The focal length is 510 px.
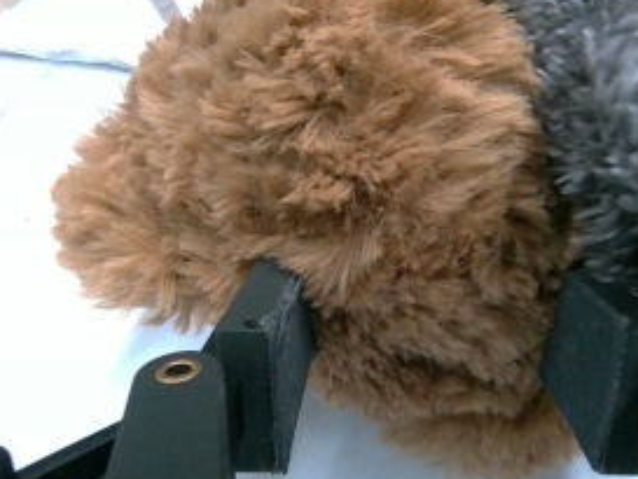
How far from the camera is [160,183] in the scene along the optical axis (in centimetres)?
10.7

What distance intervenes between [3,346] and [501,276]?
0.197m

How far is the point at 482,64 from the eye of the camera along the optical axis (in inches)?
3.15

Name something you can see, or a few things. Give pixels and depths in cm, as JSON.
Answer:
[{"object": "brown plush", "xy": [349, 167], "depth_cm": 8.2}]

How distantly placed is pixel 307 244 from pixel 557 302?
45 millimetres

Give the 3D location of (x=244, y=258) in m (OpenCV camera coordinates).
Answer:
(-0.013, 0.003, 0.095)

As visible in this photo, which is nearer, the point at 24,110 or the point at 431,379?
the point at 431,379

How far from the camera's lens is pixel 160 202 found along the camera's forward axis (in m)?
0.110

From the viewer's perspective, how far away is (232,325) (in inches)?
2.89

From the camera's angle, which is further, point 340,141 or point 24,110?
point 24,110

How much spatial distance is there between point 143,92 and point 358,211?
2.19 inches

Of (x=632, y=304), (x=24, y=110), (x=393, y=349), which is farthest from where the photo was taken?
(x=24, y=110)

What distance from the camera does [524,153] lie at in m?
0.078

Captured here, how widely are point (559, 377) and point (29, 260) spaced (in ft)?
0.730

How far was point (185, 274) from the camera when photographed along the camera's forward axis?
0.360 ft

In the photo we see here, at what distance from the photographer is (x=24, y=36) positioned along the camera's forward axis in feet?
1.147

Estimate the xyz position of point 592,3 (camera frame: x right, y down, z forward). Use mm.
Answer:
(43, -38, 76)

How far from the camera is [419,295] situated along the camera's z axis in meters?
0.084
